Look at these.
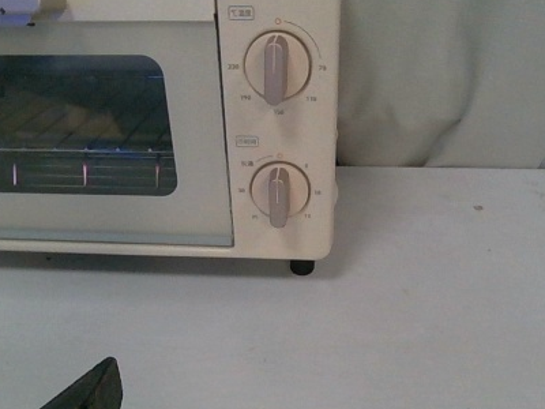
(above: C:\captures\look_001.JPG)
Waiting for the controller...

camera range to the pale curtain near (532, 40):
19in
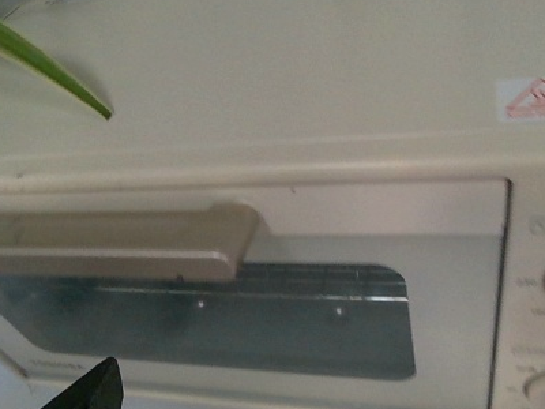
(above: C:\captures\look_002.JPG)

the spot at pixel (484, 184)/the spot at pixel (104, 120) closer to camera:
the spot at pixel (484, 184)
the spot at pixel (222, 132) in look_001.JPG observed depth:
13in
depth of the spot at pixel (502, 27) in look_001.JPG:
19in
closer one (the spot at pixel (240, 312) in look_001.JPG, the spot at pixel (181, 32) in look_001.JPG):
the spot at pixel (181, 32) in look_001.JPG
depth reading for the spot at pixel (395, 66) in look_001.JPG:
20in
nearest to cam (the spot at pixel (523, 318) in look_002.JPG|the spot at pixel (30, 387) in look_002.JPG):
the spot at pixel (523, 318) in look_002.JPG
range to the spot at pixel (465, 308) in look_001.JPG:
14in
